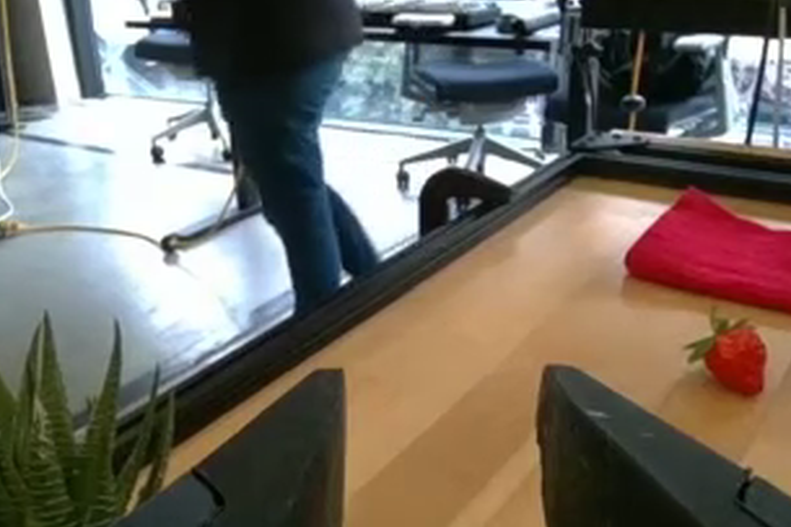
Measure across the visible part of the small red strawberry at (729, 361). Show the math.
Physical span ~ 3.5 cm
Opposite edges: (716, 381), (753, 328)
Apparent span = sqrt((753 - 716)**2 + (381 - 328)**2) = 65 px
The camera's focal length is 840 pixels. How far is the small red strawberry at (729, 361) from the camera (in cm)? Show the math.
Depth = focal length * physical span / apparent span = 840 * 3.5 / 65 = 45.2 cm
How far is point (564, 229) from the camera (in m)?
0.693
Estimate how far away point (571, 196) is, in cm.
76.6
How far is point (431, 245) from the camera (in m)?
0.643
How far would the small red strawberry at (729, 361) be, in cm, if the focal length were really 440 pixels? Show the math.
Depth = focal length * physical span / apparent span = 440 * 3.5 / 65 = 23.7 cm
